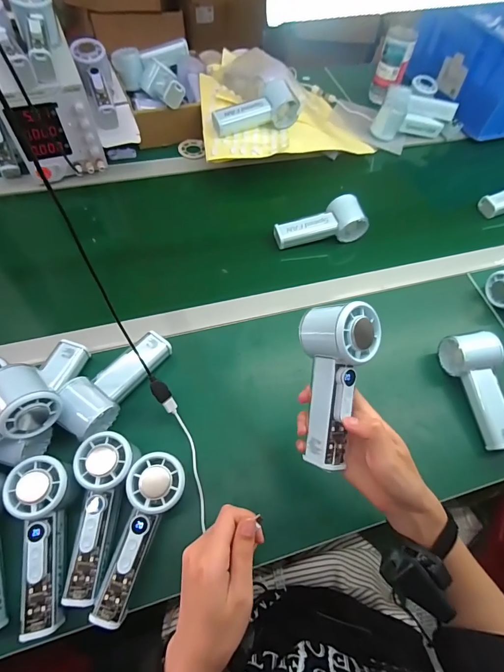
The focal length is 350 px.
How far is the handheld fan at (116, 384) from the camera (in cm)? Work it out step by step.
Edges: (151, 331), (67, 431)
True size ≈ 16.0 cm
Size in pixels = √((151 − 67)² + (431 − 331)²) = 131 px
Depth = focal length × true size / size in pixels = 350 × 16.0 / 131 = 42.7 cm
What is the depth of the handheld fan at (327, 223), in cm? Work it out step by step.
Edges: (279, 248), (363, 211)
True size ≈ 15.1 cm
Size in pixels = √((363 − 279)² + (248 − 211)²) = 92 px
Depth = focal length × true size / size in pixels = 350 × 15.1 / 92 = 57.4 cm
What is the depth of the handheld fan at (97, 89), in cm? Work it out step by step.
Edges: (82, 37), (116, 128)
True size ≈ 17.1 cm
Size in pixels = √((116 − 82)² + (128 − 37)²) = 97 px
Depth = focal length × true size / size in pixels = 350 × 17.1 / 97 = 61.7 cm
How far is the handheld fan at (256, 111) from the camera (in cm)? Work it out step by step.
Edges: (218, 136), (295, 95)
True size ≈ 15.3 cm
Size in pixels = √((295 − 218)² + (136 − 95)²) = 87 px
Depth = focal length × true size / size in pixels = 350 × 15.3 / 87 = 61.6 cm
